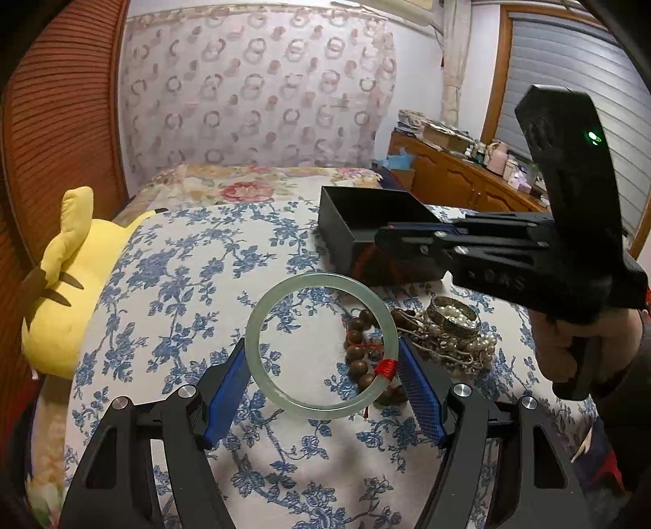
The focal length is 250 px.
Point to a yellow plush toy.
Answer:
[69,285]

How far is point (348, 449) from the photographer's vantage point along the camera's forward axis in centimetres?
13.5

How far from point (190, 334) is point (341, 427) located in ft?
0.459

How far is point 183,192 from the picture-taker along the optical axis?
0.971 metres

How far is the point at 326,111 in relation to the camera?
1.777 meters

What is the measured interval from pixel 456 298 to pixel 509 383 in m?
0.116

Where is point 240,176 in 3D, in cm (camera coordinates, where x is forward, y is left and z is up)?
(120.9, 45.1, 53.4)

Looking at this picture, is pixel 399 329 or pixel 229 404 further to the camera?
pixel 399 329

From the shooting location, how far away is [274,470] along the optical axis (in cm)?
11.9

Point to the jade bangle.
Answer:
(322, 346)

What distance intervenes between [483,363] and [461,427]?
0.169 m

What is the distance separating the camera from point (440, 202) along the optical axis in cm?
166.2

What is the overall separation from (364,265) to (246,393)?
15.0cm

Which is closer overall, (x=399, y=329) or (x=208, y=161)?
(x=399, y=329)

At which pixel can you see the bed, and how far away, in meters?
[171,285], 0.221 meters

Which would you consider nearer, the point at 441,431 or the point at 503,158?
the point at 441,431

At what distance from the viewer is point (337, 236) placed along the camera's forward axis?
0.254 metres

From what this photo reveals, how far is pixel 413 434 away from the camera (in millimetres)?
144

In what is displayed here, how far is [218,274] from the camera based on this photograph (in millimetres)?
242

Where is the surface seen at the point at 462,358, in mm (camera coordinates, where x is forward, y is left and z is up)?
(188, -120, -71)
